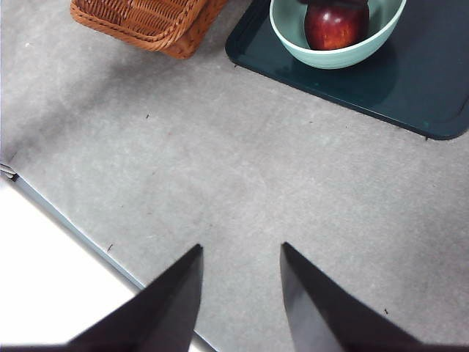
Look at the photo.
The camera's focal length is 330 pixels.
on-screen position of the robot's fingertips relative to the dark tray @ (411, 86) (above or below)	below
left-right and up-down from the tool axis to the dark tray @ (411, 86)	right by 0.158 meters / up by 0.038 meters
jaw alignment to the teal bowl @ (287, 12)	right by 0.048 meters / up by 0.104 meters
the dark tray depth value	0.308 meters
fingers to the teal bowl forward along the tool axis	0.271 meters
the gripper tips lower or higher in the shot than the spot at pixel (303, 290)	higher
